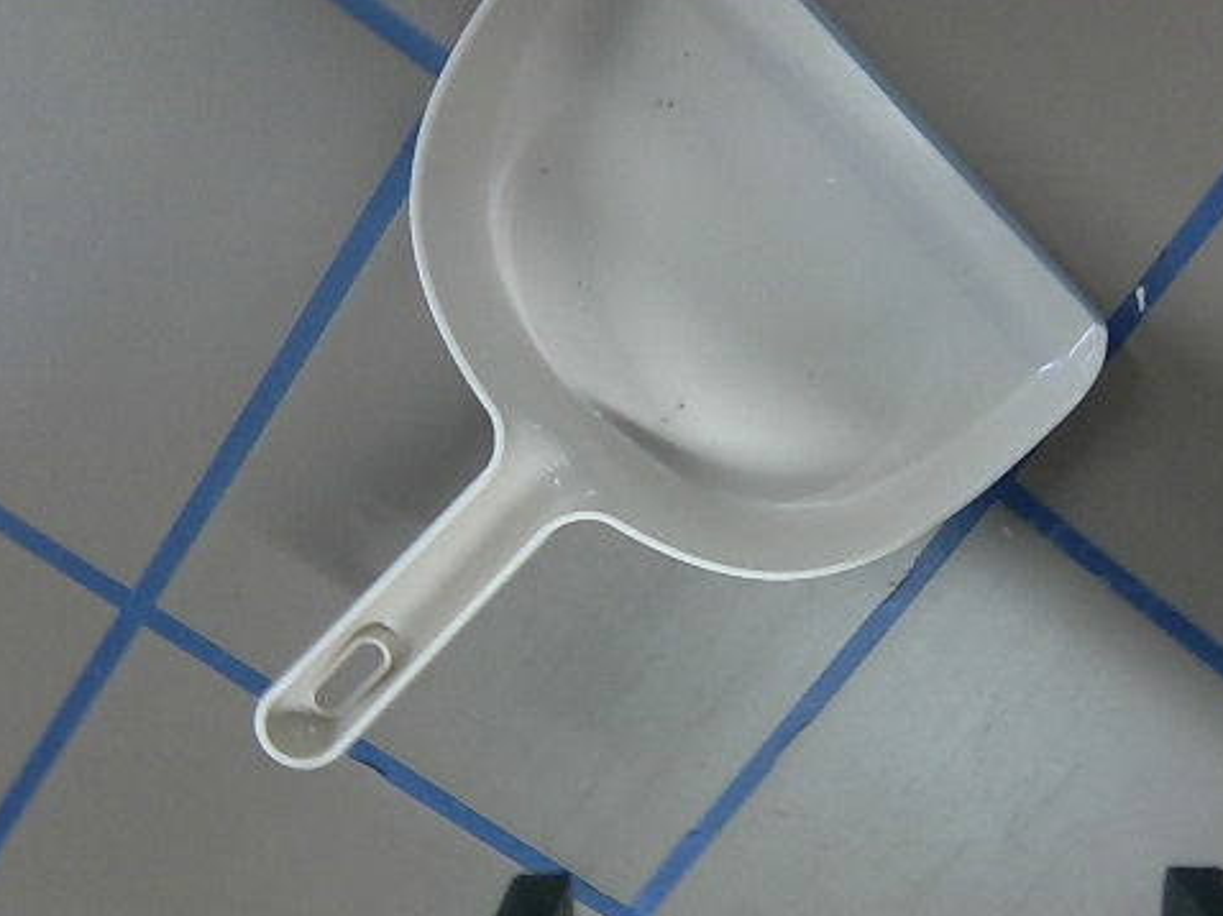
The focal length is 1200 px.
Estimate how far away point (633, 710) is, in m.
0.474
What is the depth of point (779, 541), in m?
0.435
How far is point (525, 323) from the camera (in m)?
0.425
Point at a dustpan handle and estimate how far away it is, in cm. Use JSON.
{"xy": [497, 520], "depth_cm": 40.1}
